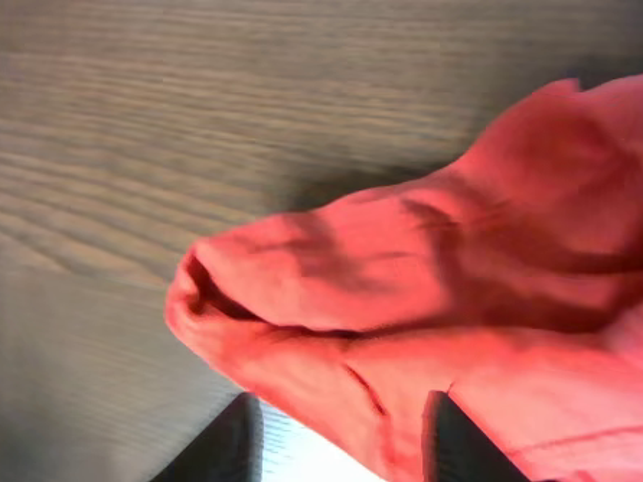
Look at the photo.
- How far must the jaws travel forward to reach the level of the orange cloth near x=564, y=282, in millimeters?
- 76 millimeters
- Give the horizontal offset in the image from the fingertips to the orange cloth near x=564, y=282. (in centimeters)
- right: 7.8 centimeters
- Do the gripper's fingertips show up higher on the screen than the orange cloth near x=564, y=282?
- no
